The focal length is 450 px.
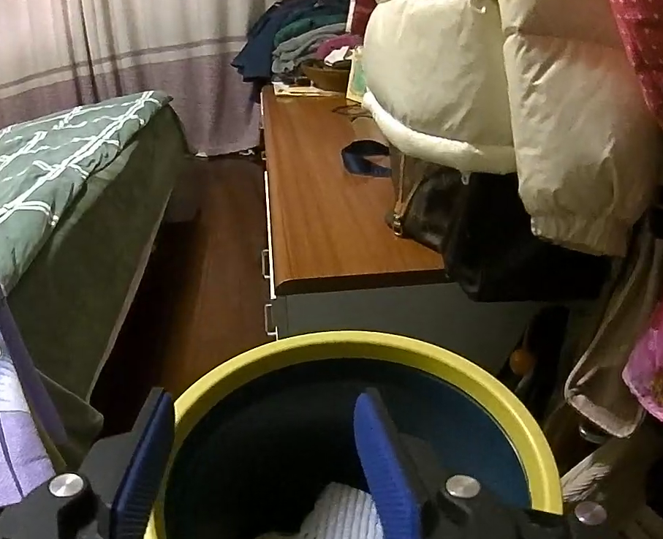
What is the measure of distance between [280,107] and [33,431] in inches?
58.41

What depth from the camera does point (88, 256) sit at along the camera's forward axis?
36.80 inches

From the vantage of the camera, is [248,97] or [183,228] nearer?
[183,228]

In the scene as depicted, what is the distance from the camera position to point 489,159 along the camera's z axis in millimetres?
310

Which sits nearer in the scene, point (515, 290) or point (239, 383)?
point (239, 383)

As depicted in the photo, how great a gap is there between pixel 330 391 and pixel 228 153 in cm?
271.1

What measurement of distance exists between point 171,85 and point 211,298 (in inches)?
65.73

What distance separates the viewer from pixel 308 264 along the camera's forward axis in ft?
2.09

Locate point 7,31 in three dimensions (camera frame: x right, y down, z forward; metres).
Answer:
(-2.063, -1.646, 2.101)

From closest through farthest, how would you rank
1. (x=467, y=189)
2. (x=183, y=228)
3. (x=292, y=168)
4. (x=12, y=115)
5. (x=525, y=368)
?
(x=467, y=189)
(x=525, y=368)
(x=292, y=168)
(x=183, y=228)
(x=12, y=115)

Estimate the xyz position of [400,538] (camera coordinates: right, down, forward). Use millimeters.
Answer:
(14, 48, 70)

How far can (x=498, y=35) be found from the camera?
0.25m

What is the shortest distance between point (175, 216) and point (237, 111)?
3.107ft

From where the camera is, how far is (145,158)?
4.781ft

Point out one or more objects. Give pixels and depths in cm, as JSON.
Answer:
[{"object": "yellow-rimmed bin", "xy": [414, 349], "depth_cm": 30.0}, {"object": "wooden cabinet", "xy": [327, 221], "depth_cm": 74.7}]

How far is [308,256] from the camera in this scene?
65.3cm

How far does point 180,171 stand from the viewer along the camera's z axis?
6.273 feet

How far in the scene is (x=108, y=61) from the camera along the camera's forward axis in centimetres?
239.5
